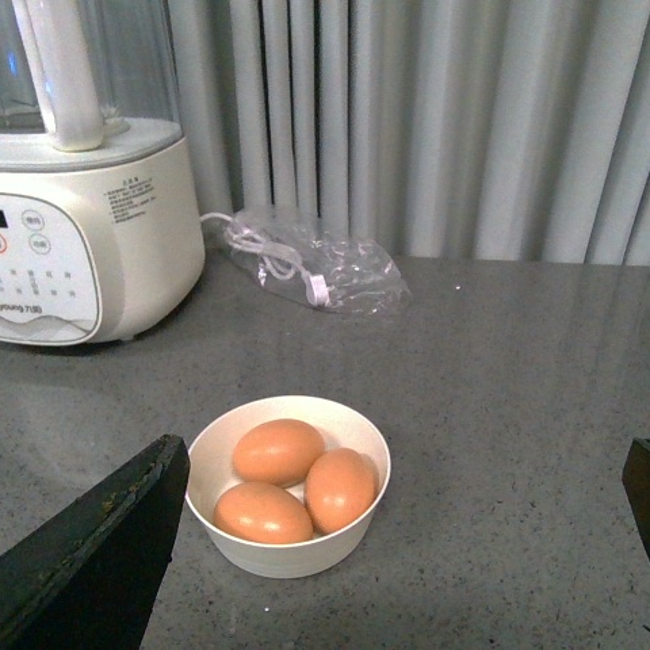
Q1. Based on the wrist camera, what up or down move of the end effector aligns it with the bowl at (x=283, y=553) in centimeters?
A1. Go 16.3 centimetres down.

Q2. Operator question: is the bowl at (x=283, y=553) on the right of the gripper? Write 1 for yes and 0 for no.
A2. 0

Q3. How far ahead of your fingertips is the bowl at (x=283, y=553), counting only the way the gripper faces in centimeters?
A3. I'd say 10.3 centimetres.

